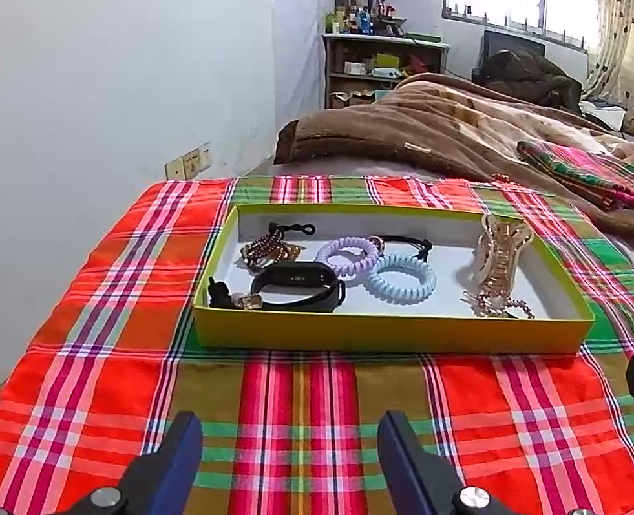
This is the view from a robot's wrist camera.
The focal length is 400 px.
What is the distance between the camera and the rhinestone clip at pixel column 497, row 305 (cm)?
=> Close to 28.6 centimeters.
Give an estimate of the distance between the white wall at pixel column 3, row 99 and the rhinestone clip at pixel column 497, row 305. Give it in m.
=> It comes to 0.910 meters.
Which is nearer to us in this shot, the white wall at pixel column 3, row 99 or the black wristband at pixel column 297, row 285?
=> Should be the black wristband.
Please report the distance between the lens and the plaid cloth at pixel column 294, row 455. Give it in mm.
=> That's 185 millimeters.
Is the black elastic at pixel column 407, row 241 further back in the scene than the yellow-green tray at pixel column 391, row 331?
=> Yep.
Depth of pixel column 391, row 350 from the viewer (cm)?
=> The camera is 24.4 centimeters from pixel column 391, row 350.
